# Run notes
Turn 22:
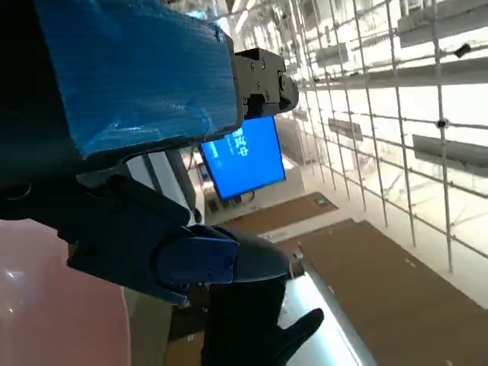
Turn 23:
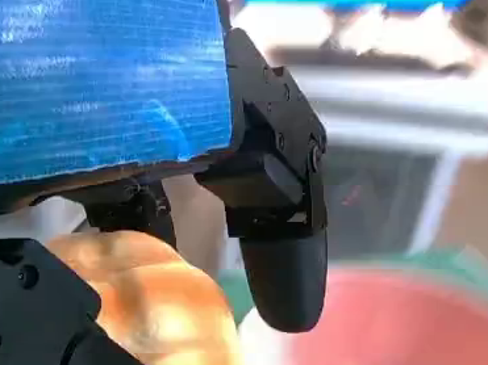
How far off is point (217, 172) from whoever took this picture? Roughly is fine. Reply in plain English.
Depth: 12 cm.
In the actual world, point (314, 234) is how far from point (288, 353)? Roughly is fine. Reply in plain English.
Roughly 19 cm in a straight line.
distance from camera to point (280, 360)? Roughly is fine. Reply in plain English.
Maybe 31 cm.
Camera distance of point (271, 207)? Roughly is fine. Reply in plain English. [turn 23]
Roughly 14 cm from the viewpoint.
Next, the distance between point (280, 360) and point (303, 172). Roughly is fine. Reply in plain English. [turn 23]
It's about 21 cm.
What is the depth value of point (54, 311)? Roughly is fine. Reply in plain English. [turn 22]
25 cm or so.
